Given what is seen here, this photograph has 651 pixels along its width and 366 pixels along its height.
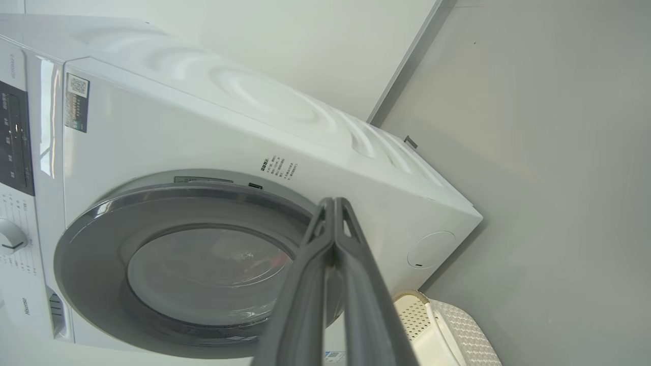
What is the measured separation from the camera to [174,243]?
416 mm

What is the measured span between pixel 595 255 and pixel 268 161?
479 mm

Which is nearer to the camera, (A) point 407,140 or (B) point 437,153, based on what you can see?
(B) point 437,153

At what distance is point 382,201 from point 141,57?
1.388ft

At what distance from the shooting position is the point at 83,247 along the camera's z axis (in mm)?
341

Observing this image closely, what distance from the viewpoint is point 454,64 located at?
73.5 cm

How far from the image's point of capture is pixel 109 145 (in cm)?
30.4

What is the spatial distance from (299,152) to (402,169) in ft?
0.872

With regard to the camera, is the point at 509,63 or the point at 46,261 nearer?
the point at 46,261

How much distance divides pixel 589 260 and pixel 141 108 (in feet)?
2.051

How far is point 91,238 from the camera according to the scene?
33.5cm

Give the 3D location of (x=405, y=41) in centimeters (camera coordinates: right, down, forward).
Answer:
(26.8, -53.9, 81.8)

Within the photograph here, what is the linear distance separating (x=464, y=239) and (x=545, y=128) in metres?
0.253

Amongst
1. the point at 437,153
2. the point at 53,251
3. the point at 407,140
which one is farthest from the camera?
the point at 407,140

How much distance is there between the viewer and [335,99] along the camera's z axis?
2.941ft

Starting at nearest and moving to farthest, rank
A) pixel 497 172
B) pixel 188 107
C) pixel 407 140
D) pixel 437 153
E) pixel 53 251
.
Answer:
pixel 188 107, pixel 53 251, pixel 497 172, pixel 437 153, pixel 407 140

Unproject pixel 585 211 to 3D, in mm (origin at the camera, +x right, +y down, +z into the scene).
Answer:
(392, 14, 356)

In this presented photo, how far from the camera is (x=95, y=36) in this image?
335 mm

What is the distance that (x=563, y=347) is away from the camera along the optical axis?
0.330 m

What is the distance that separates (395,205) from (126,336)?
1.863ft

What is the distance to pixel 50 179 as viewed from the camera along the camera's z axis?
315 mm

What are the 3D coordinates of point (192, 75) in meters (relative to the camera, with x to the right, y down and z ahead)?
(-0.208, -0.200, 0.384)

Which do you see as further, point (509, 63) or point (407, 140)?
point (407, 140)
